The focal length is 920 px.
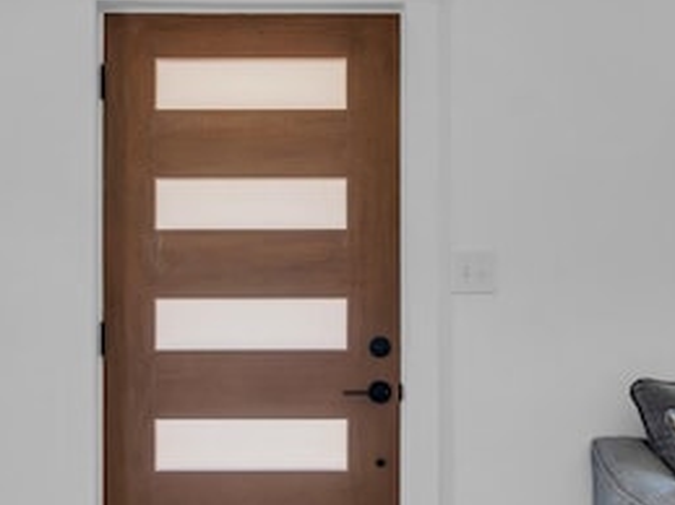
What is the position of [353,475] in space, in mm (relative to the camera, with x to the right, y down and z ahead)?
(47, 705, 2856)

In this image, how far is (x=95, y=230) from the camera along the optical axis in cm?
282

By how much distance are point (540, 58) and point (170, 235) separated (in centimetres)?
127

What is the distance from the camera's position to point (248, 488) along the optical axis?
2.83 metres

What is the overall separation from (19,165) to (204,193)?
0.58 meters

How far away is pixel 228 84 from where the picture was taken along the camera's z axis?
295 centimetres

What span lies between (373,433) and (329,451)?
0.15m

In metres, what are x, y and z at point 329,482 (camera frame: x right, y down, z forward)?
(-0.03, 0.73, 2.85)

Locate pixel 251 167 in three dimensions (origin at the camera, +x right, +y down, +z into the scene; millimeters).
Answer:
(-275, -261, 2924)

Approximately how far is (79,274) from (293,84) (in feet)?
2.95

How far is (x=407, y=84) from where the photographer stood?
2924mm

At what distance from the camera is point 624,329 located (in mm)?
2879

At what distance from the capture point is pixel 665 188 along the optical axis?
292cm

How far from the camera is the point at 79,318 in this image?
279 centimetres

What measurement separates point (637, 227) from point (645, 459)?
733 millimetres

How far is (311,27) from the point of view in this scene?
9.77 ft

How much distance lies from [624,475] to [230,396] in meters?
1.18

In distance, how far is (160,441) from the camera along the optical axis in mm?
2841
